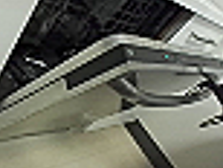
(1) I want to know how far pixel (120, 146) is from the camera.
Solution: 161.7 cm
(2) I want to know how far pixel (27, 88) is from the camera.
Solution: 69.2 cm
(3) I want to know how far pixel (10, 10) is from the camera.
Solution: 50.4 cm
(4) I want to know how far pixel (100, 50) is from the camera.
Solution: 50.8 cm
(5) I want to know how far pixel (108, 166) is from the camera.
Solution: 142.1 cm
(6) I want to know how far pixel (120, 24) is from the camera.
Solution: 86.7 cm
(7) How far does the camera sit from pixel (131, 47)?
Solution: 49.1 cm
